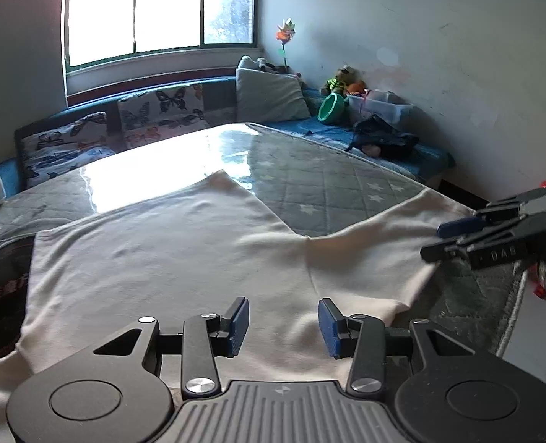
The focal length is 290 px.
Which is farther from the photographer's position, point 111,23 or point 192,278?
point 111,23

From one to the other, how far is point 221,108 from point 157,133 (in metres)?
0.585

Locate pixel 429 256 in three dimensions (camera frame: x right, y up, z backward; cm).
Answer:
(15.2, -3.3, -24.4)

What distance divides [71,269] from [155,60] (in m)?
2.664

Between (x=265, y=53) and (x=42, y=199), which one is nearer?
(x=42, y=199)

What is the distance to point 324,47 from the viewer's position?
2.185 metres

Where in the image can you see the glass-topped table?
(320, 181)

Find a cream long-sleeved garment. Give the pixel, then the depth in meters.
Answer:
(175, 257), 0.258 meters

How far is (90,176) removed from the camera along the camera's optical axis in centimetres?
45.6

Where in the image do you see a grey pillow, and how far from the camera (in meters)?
[271,95], 2.120 meters

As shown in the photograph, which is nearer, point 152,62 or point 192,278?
point 192,278

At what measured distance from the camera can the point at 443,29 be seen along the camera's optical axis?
1331 millimetres

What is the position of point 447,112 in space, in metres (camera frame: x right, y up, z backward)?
(1.184, 0.771, -1.579)

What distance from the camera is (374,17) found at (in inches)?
66.14

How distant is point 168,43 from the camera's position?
230.4cm

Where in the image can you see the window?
(156, 9)

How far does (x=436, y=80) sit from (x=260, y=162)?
1.805 metres

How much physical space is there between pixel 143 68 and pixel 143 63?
0.177 ft

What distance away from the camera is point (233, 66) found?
8.595 ft

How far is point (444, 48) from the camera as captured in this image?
139.6cm

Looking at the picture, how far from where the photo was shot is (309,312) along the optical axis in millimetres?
206

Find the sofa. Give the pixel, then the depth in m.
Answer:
(220, 102), 2.026 m
